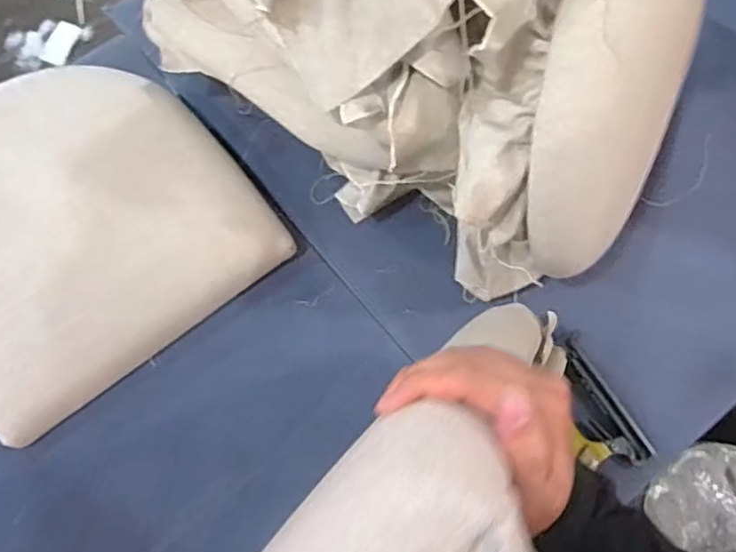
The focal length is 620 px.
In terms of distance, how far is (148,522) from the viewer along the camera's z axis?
0.76m

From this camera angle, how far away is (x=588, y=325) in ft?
2.81

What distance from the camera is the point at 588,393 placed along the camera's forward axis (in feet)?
2.56

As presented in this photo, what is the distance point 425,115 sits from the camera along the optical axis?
638 mm

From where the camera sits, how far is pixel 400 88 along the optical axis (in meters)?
0.63

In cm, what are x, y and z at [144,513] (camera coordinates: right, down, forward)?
(-29.1, 30.9, 76.6)

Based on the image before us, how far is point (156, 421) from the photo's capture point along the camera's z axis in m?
0.80

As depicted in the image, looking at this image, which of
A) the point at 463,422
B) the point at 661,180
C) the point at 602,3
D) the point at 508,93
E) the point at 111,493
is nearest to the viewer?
the point at 463,422

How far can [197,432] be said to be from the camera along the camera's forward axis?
0.80 meters

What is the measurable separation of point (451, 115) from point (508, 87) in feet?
0.19

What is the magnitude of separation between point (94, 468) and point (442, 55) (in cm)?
65.2

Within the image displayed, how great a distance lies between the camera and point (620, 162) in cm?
66.0

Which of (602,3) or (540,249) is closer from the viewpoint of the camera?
(602,3)

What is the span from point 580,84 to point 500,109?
0.08 metres

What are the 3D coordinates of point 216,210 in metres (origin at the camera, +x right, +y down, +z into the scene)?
(-0.199, -0.083, 0.816)

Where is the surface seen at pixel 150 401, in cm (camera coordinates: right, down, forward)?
(-29.3, 17.0, 81.0)

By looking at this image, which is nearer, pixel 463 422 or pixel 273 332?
pixel 463 422

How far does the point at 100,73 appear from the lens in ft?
2.90

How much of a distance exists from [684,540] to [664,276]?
522 mm

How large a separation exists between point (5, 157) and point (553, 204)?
2.331 feet

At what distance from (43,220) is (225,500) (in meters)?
0.44

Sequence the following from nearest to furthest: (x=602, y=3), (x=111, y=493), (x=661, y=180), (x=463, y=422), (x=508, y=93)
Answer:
(x=463, y=422)
(x=602, y=3)
(x=508, y=93)
(x=111, y=493)
(x=661, y=180)
